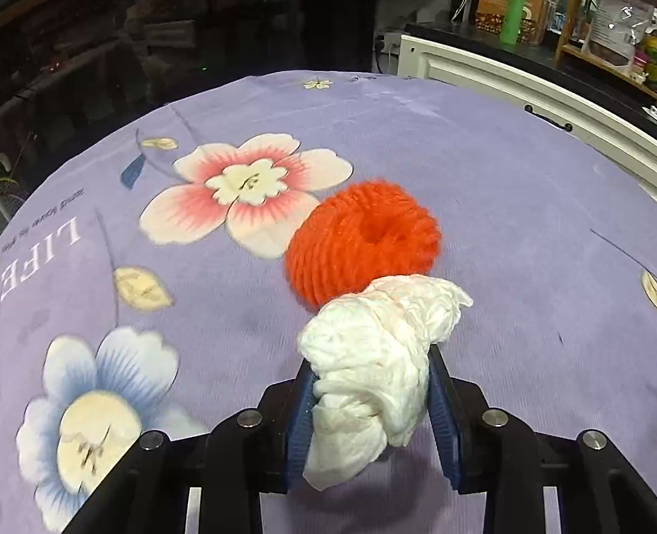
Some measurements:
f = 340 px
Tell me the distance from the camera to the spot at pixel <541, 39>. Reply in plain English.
Measured from the camera, the spot at pixel <541, 39> is 25 in away.
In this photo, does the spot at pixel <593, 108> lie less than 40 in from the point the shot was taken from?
Yes
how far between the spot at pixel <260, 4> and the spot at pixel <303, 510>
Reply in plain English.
The distance of the spot at pixel <260, 4> from the spot at pixel <303, 510> is about 56 in.
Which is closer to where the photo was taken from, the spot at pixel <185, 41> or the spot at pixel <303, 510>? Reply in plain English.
Between the spot at pixel <185, 41> and the spot at pixel <303, 510>, the one closer to the camera is the spot at pixel <303, 510>.
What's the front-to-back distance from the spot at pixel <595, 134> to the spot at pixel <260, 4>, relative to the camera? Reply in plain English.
The extra depth of the spot at pixel <260, 4> over the spot at pixel <595, 134> is 19 in.
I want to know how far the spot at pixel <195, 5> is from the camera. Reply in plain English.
The spot at pixel <195, 5> sits 48 in from the camera.
